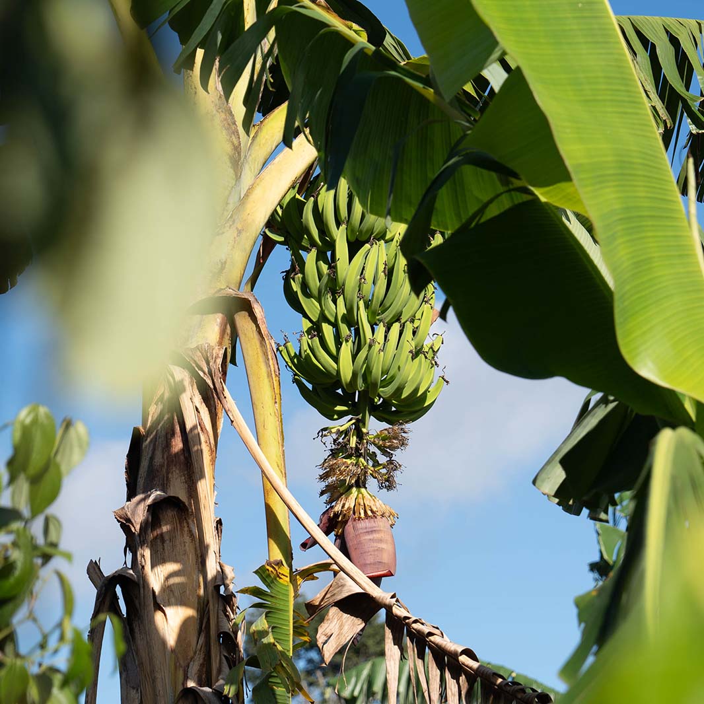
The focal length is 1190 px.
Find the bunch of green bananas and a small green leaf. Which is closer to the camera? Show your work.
Bunch of green bananas: pixel (354, 310), depth ~ 240.4 cm
Small green leaf: pixel (32, 441), depth ~ 112.7 cm
Depths: 112.7 < 240.4
Closer: small green leaf
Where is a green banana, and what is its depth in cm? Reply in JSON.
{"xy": [378, 284], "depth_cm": 241.3}
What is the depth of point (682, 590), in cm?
112.5
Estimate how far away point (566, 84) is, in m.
1.403
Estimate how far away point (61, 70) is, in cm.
148.3
